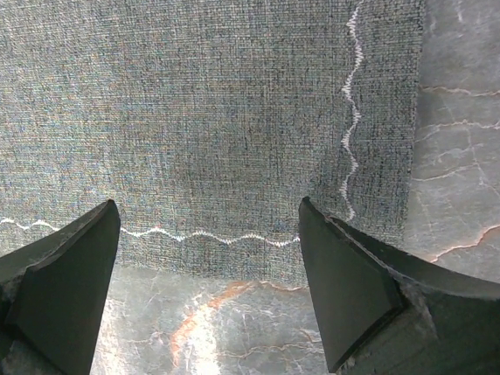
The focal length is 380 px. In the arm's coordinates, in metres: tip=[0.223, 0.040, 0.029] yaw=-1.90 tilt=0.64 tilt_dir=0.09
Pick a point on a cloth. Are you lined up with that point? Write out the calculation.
Cloth: pixel (187, 86)
Going straight down, the gripper lands at: (223, 189)
Error right in the image ≈ -0.016 m
Error up in the image ≈ 0.045 m
Image right, in the arm's axes = (cos(yaw), sin(yaw)) = (cos(-1.90), sin(-1.90)) = (-0.323, -0.946)
Image up, in the arm's axes = (-sin(yaw), cos(yaw)) = (0.946, -0.323)
Move = error right × image right + error up × image up = -0.016 × (-0.323, -0.946) + 0.045 × (0.946, -0.323) = (0.048, 0.001) m
New position = tip + move = (0.223, 0.040) + (0.048, 0.001) = (0.271, 0.041) m
Length of the move = √(0.048² + 0.001²) = 0.048 m
Lined up (within 0.02 m)? 0.048 ≥ 0.02, so no
